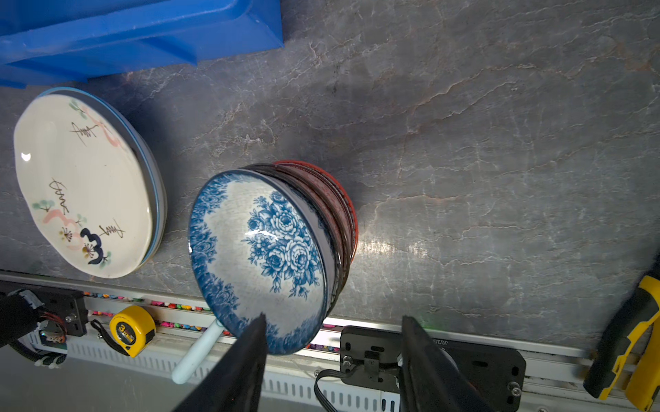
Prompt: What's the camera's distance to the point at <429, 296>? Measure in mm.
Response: 256 mm

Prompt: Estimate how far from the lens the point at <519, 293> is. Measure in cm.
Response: 23.8 cm

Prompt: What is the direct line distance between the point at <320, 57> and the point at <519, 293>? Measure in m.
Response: 0.302 m

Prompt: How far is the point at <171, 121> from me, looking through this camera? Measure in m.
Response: 0.275 m

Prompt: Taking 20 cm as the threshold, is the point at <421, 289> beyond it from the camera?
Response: Yes

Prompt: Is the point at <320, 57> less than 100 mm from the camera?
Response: No

